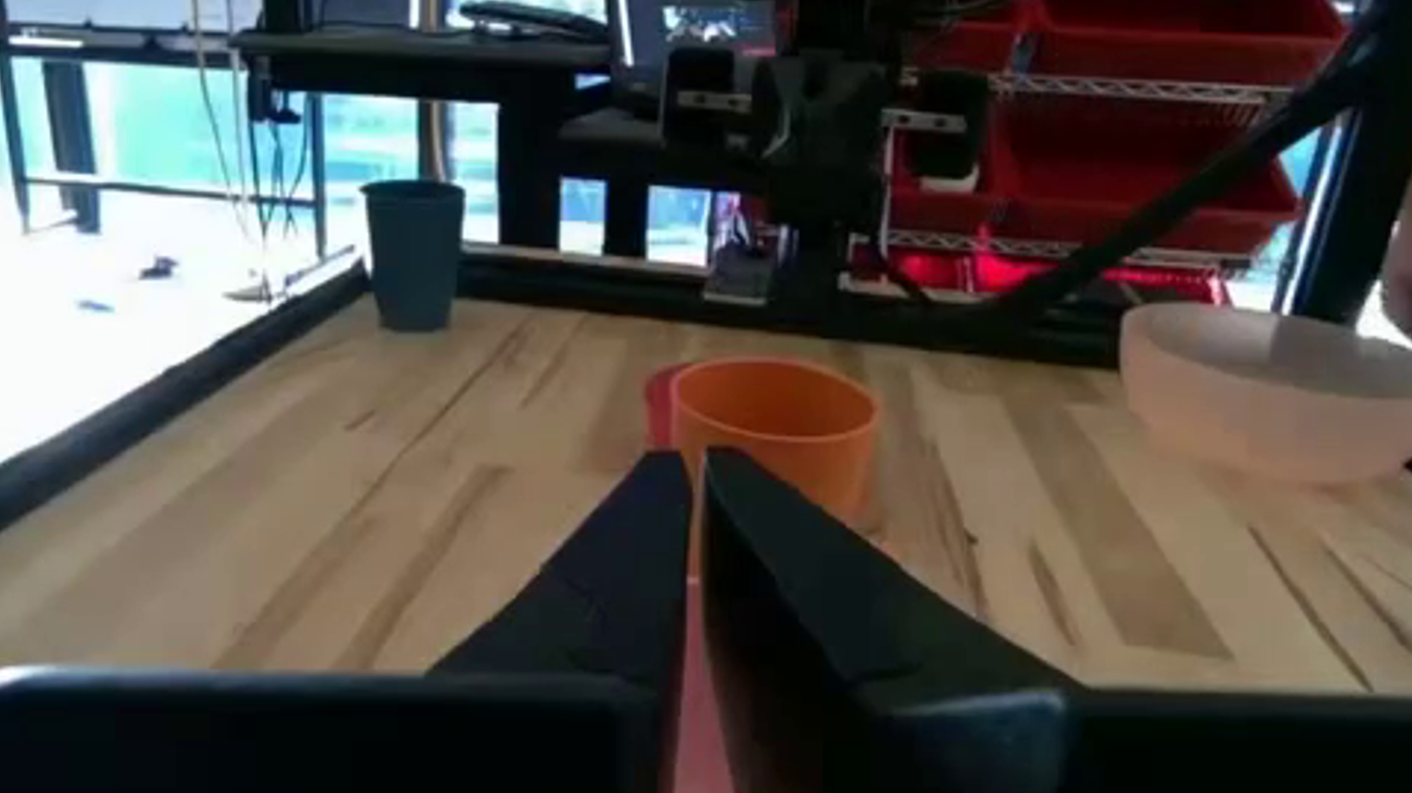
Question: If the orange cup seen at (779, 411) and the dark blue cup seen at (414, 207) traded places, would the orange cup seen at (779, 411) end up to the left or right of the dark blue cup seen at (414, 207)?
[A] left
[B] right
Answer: A

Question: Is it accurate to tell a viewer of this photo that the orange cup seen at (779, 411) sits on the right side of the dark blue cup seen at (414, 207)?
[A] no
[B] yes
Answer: B

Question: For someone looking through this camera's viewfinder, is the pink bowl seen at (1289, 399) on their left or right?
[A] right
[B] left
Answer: A

